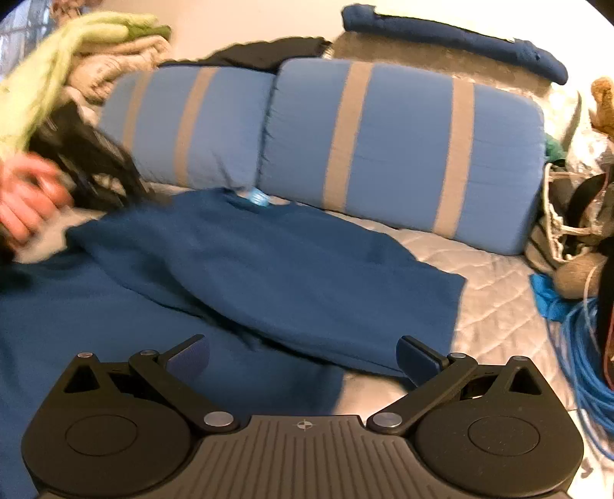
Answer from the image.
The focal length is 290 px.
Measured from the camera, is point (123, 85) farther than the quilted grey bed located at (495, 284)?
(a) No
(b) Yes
(b)
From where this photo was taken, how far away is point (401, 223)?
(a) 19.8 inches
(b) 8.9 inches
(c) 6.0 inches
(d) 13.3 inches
(a)
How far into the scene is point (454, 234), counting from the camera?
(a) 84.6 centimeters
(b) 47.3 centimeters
(b)
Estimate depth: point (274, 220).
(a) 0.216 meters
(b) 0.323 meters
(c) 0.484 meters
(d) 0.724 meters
(c)
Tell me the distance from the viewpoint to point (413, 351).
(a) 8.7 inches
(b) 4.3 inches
(b)
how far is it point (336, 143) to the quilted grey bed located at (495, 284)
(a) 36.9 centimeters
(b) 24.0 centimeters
(a)
